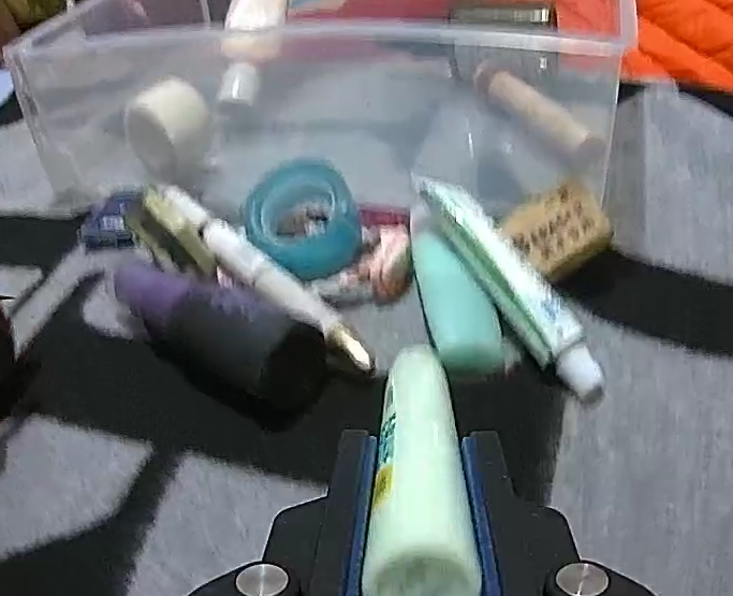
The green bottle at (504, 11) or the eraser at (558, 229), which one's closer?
eraser
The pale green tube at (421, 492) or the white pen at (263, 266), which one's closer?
pale green tube
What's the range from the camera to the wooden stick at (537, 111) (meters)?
0.201
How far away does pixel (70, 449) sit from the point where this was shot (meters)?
0.185
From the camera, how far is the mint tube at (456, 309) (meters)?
0.187
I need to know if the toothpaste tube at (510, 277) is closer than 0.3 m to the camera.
yes
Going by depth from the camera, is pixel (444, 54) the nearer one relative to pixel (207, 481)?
no
